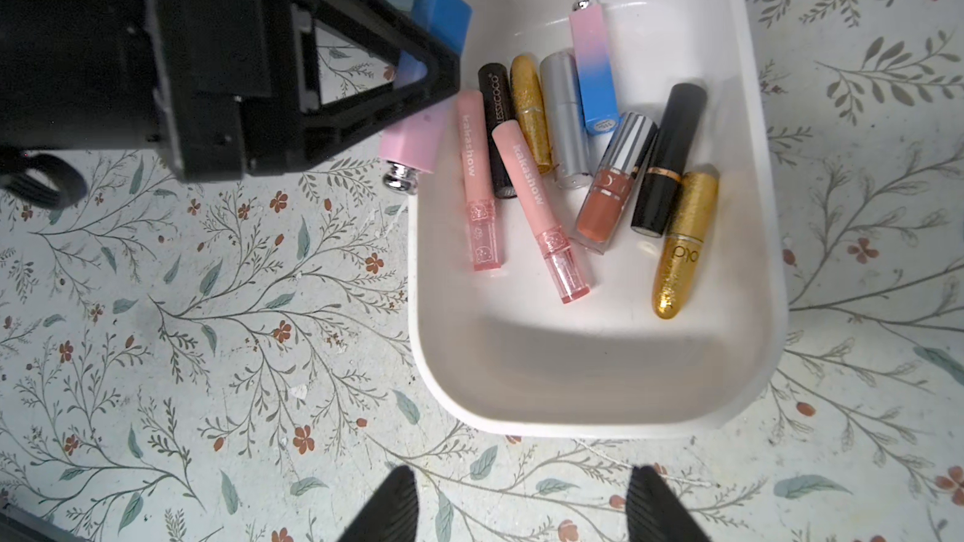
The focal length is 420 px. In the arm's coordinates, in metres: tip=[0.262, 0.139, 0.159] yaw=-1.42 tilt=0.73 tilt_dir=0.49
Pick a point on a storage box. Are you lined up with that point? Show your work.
Storage box: pixel (531, 366)
Going straight down, the gripper lands at: (586, 430)
Gap right in the image ≈ -0.043 m
Gap up in the image ≈ 0.022 m
Image right, in the arm's axes = (cos(yaw), sin(yaw)) = (cos(-1.42), sin(-1.42)) = (0.150, -0.989)
Image up, in the arm's axes = (-sin(yaw), cos(yaw)) = (0.989, 0.150)
Move = gap right · image right + gap up · image up = -0.043 · (0.150, -0.989) + 0.022 · (0.989, 0.150) = (0.015, 0.046) m
Goal = tip + move = (0.262, 0.139) + (0.015, 0.046) = (0.277, 0.185) m
Distance to move = √(0.015² + 0.046²) = 0.048 m
Lined up (within 0.02 m)? 0.048 ≥ 0.02, so no
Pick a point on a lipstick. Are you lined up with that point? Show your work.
Lipstick: pixel (515, 151)
Going straight down, the gripper lands at: (586, 430)
Gap right in the image ≈ -0.044 m
Gap up in the image ≈ 0.137 m
Image right, in the arm's axes = (cos(yaw), sin(yaw)) = (cos(-1.42), sin(-1.42)) = (0.150, -0.989)
Image up, in the arm's axes = (-sin(yaw), cos(yaw)) = (0.989, 0.150)
Move = gap right · image right + gap up · image up = -0.044 · (0.150, -0.989) + 0.137 · (0.989, 0.150) = (0.129, 0.064) m
Goal = tip + move = (0.262, 0.139) + (0.129, 0.064) = (0.391, 0.203) m
Distance to move = √(0.129² + 0.064²) = 0.144 m
Lined up (within 0.02 m)? 0.144 ≥ 0.02, so no
